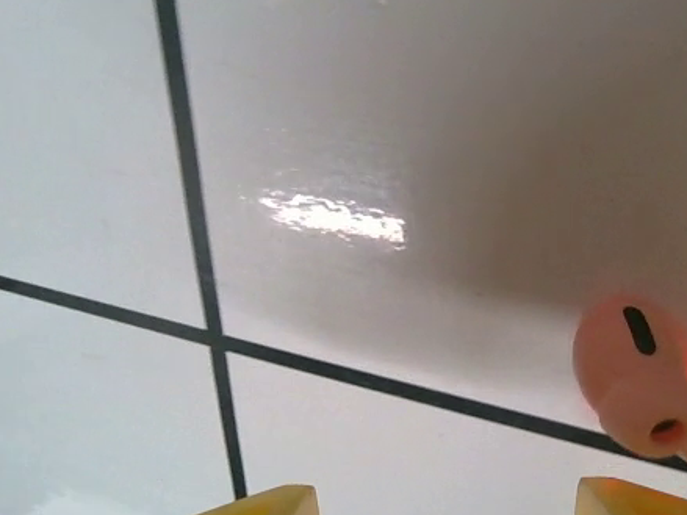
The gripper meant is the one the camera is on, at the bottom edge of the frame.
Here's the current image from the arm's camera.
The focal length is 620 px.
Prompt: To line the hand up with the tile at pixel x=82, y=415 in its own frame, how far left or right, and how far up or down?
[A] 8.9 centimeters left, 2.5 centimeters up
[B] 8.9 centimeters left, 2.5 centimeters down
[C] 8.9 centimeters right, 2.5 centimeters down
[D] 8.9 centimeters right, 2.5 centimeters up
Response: B

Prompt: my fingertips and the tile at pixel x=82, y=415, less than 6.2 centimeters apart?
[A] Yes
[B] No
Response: B

